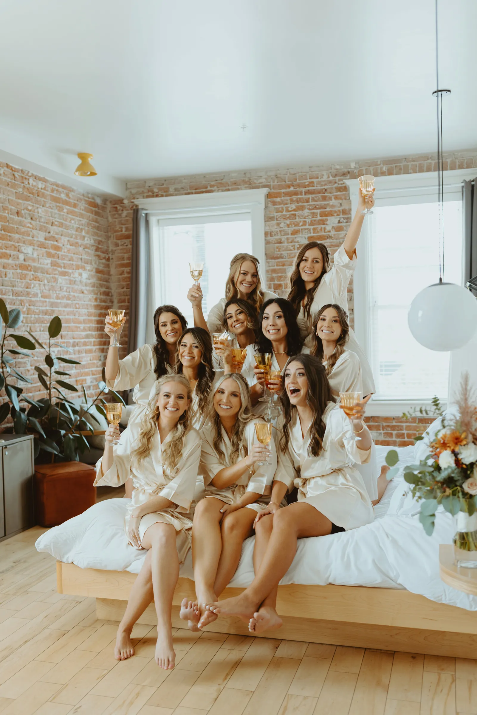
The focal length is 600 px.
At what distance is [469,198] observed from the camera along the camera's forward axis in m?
5.27

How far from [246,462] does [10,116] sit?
3226mm

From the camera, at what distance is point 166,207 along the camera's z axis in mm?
6215

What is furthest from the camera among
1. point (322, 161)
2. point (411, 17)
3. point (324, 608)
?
point (322, 161)

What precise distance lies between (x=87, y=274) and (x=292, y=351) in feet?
11.3

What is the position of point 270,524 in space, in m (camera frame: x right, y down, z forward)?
(0.13, 0.70, 2.50)

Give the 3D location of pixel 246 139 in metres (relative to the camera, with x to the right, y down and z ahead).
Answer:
(0.07, -1.80, 4.96)

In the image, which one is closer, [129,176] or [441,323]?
[441,323]

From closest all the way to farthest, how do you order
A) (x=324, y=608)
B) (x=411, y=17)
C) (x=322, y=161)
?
(x=324, y=608) → (x=411, y=17) → (x=322, y=161)

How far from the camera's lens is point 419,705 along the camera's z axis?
80.2 inches

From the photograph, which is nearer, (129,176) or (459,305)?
(459,305)

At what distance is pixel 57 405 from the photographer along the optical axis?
4.78 meters

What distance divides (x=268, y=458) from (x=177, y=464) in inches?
16.1

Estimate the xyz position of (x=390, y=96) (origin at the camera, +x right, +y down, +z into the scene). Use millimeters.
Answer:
(1039, -1776, 4086)

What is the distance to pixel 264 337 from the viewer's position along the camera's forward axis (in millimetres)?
3275

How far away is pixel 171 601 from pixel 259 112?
11.1 ft

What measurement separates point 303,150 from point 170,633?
14.0 feet

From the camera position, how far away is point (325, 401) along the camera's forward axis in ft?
9.16

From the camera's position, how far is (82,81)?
3.74 m

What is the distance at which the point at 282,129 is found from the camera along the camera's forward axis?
185 inches

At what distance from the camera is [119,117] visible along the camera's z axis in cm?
436

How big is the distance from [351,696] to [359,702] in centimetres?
4

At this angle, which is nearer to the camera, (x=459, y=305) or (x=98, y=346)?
(x=459, y=305)
